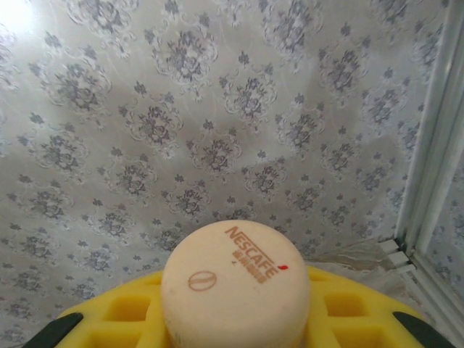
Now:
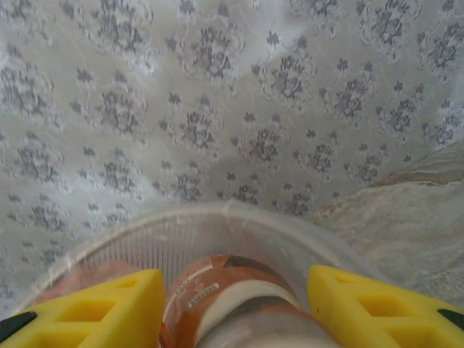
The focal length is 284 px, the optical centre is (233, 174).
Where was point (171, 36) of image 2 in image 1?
[191, 140]
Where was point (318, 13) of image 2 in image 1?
[296, 145]
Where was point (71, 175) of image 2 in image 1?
[74, 217]
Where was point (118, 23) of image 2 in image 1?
[156, 125]
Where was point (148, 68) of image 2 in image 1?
[167, 156]
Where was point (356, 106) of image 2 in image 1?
[309, 204]
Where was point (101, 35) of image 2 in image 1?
[140, 129]
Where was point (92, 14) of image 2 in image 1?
[139, 116]
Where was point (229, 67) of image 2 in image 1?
[226, 166]
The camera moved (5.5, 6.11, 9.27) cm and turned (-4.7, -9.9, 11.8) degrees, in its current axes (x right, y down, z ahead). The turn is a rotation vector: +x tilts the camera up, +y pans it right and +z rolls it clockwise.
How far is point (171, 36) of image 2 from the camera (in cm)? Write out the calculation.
Match in image 1: (191, 140)
Lens distortion: small
Corrected for the turn = (191, 140) rotated by (4.7, 9.9, -11.8) degrees = (231, 121)
Disparity in y = 121 − 36 = 85 px
Pixels from centre = 121 − 174 = -53 px
Depth = (focal length × move down − pixels from centre × move ahead) ÷ disparity = (284 × 6.11 − (-53) × 9.27) ÷ 85 = (1735.24 − (-491.31)) ÷ 85 = 2226.55 ÷ 85 = 26.2 cm
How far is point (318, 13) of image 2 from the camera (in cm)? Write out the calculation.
Match in image 1: (296, 145)
Lens distortion: small
Corrected for the turn = (296, 145) rotated by (4.7, 9.9, -11.8) degrees = (341, 101)
Disparity in y = 101 − 13 = 88 px
Pixels from centre = 101 − 174 = -73 px
Depth = (focal length × move down − pixels from centre × move ahead) ÷ disparity = (284 × 6.11 − (-73) × 9.27) ÷ 88 = (1735.24 − (-676.71)) ÷ 88 = 2411.95 ÷ 88 = 27.4 cm
